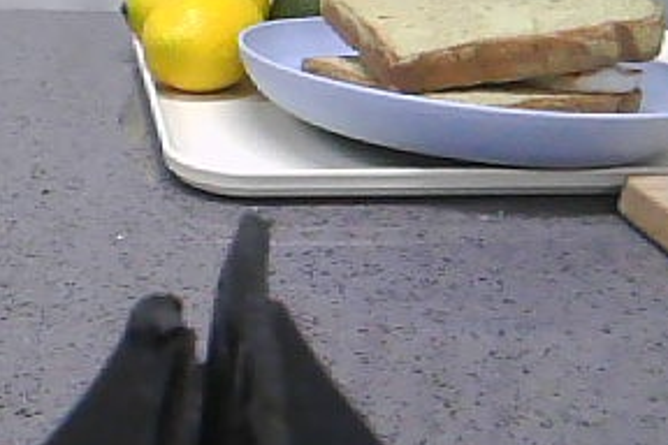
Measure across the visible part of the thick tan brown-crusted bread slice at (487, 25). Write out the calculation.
Physical size ≈ 14.2 cm
Endpoints: (351, 44), (657, 2)
Apparent size = √((657 − 351)² + (44 − 2)²) = 309 px
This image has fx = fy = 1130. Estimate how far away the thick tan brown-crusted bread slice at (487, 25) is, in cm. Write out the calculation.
Distance = focal length × physical size / apparent size = 1130 × 14.2 / 309 = 51.9 cm
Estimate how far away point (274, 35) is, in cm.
58.9
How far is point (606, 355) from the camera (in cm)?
35.2
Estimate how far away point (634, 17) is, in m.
0.513
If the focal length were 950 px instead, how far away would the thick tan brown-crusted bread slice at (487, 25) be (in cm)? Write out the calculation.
Distance = focal length × physical size / apparent size = 950 × 14.2 / 309 = 43.7 cm
